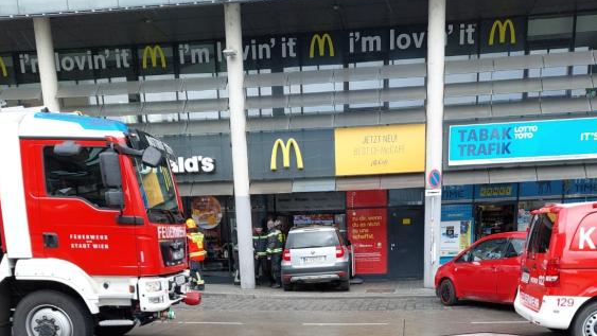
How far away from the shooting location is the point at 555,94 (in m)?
12.2

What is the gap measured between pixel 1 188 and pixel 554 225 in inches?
275

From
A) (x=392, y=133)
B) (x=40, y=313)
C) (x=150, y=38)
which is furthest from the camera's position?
(x=150, y=38)

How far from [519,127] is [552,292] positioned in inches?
278

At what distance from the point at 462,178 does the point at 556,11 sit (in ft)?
19.3

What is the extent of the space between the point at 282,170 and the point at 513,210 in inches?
292

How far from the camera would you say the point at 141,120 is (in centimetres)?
1359

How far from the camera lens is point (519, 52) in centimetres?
1262

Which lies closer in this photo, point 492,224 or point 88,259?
point 88,259

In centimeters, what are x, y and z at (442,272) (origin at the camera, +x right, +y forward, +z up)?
(320, 928, -233)

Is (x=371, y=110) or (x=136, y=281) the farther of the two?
(x=371, y=110)

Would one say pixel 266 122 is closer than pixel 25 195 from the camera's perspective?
No

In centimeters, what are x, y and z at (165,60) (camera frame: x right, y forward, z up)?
(-435, 1409, 352)

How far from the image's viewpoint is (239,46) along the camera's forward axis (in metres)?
11.9

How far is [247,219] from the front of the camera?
1222 cm

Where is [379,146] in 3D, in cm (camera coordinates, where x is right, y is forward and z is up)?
(227, 1189, 60)

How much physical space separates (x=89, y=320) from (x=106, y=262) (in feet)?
2.57

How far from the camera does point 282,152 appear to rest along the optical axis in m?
12.2

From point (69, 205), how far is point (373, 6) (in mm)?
9807

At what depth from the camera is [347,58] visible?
13.3 meters

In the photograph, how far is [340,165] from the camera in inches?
474

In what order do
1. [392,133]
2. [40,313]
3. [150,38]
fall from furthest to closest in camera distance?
[150,38] → [392,133] → [40,313]

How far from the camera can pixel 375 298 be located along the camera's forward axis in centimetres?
1044
